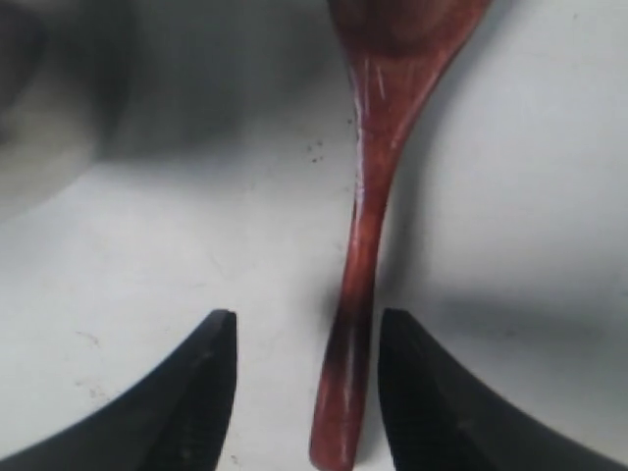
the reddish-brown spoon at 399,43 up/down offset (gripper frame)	up: 7.0 centimetres
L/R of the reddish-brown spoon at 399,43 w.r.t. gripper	right
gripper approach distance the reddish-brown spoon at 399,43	1.3 centimetres
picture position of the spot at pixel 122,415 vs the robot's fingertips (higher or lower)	lower
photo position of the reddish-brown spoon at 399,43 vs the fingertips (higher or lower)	higher
